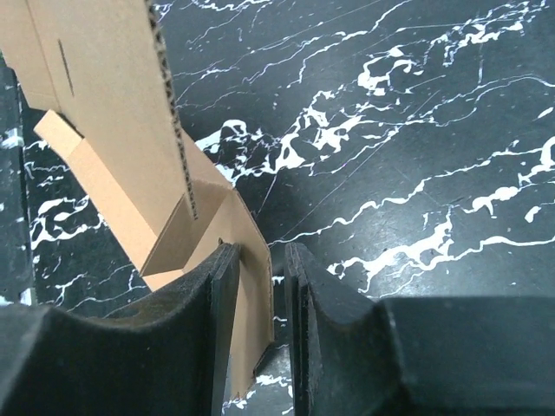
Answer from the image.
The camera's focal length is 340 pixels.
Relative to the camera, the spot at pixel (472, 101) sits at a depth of 23.5 cm.
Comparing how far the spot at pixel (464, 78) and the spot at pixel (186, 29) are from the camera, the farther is the spot at pixel (186, 29).
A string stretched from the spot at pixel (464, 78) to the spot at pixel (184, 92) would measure 21.9 cm.
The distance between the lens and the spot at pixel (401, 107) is 24.5 cm.
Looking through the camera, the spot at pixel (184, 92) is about 29.2 cm away.
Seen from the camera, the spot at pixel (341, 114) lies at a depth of 25.5 cm.
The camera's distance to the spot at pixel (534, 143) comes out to 22.0 cm.
